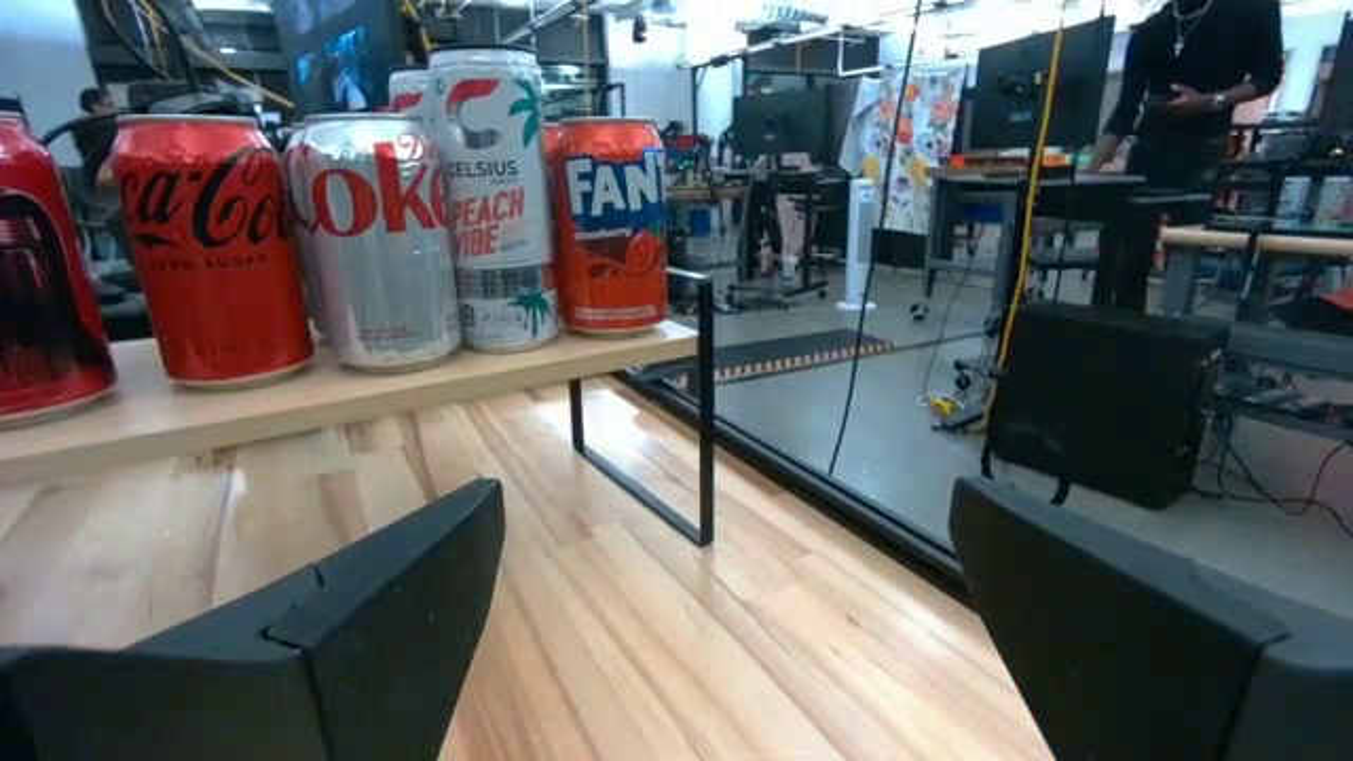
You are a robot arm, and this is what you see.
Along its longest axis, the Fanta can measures 11.8 cm.
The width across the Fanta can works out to 6.3 cm.
